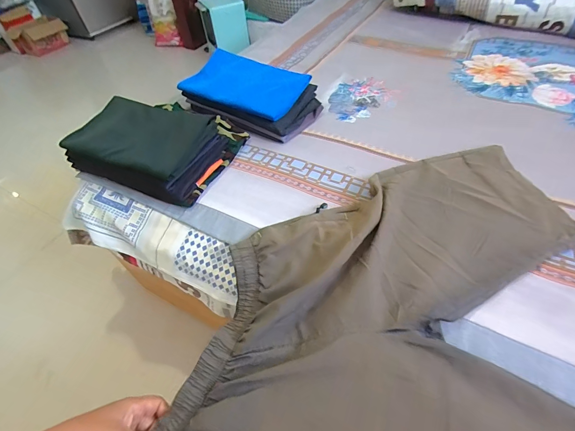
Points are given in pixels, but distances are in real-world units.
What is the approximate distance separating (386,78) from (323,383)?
79.9cm

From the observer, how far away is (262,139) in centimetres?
68.8

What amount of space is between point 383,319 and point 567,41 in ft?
4.009

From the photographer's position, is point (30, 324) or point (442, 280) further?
point (30, 324)

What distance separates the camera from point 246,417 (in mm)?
367

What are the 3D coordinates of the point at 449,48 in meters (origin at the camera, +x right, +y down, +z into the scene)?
(0.516, -0.532, 0.964)

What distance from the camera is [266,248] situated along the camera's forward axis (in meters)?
0.479

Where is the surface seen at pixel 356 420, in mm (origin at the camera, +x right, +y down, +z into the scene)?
(82, 243, 359)

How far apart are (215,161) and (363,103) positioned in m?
0.418

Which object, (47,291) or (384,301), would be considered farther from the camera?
(47,291)

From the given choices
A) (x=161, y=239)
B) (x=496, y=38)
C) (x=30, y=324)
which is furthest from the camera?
(x=30, y=324)

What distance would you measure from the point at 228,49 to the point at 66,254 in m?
1.469

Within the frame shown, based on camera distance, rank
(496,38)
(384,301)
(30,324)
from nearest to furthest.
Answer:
(384,301), (496,38), (30,324)

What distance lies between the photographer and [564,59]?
0.882 metres

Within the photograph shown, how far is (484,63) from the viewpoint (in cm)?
88.4

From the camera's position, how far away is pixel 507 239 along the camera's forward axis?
48.4 centimetres

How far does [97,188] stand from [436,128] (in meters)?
0.779

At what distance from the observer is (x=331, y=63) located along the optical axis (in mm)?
894

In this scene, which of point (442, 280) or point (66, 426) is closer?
point (66, 426)

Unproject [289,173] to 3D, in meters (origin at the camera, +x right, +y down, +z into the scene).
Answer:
(0.003, -0.085, 0.611)

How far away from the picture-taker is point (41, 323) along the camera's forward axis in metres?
1.146

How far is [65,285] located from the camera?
3.870 feet

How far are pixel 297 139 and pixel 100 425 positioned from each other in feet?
1.909
